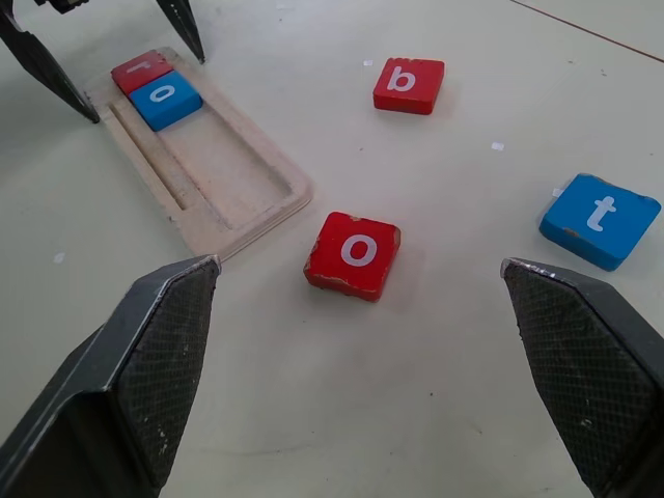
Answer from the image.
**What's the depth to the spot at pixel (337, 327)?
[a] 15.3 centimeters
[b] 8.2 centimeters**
a

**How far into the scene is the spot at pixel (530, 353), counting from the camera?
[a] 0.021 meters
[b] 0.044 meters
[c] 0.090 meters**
c

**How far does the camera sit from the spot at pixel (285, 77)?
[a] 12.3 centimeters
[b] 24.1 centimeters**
b

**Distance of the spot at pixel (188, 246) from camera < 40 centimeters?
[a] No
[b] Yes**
b

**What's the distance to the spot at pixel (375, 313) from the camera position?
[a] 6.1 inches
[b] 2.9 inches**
a

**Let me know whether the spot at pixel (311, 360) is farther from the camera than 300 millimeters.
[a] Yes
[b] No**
b

